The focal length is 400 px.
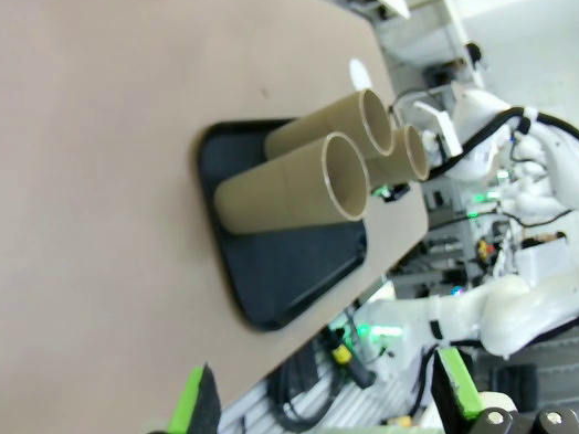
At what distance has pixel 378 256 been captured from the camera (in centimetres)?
75.6

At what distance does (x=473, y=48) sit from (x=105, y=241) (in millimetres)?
2836

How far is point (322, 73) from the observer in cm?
71.8

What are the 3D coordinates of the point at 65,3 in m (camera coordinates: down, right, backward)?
(-0.219, -0.230, -0.326)

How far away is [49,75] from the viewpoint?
1.015ft

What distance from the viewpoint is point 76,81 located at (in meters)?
0.333

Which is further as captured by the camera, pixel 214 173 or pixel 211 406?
pixel 214 173

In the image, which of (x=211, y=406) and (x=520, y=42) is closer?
(x=211, y=406)

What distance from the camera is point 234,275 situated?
44.3cm

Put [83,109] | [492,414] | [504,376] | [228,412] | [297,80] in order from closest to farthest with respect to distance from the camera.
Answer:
[492,414] < [83,109] < [228,412] < [297,80] < [504,376]

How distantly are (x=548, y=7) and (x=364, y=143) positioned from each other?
13.371ft

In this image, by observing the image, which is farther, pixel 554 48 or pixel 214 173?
pixel 554 48

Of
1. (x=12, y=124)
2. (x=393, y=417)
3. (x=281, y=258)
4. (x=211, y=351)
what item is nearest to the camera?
(x=12, y=124)

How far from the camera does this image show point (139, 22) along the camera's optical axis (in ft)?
1.322

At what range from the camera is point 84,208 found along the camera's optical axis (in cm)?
32.5

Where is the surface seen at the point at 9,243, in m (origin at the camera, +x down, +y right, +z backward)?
(0.020, -0.222, -0.264)

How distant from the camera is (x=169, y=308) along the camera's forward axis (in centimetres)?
37.8

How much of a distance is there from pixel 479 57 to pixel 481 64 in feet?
0.360

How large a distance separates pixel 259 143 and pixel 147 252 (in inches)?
9.12

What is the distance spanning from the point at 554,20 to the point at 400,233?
13.454 ft

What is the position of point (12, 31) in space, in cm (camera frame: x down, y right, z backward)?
(-17.1, -25.4, -27.8)

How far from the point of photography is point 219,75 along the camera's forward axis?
0.495 meters

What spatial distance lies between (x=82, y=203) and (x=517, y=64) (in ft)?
15.370
